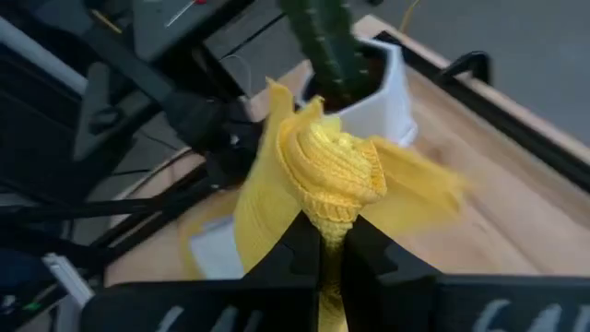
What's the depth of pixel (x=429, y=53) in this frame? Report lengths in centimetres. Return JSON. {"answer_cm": 52}
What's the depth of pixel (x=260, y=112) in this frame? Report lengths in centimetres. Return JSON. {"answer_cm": 66}
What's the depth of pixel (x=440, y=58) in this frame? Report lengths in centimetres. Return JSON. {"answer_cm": 51}
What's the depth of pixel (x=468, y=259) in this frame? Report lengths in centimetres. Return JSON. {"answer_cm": 35}
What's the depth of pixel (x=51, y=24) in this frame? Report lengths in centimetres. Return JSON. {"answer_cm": 41}
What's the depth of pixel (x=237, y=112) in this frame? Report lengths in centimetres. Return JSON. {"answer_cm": 64}
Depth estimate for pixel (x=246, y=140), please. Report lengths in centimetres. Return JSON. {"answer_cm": 57}
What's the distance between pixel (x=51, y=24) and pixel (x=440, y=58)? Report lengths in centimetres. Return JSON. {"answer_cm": 59}
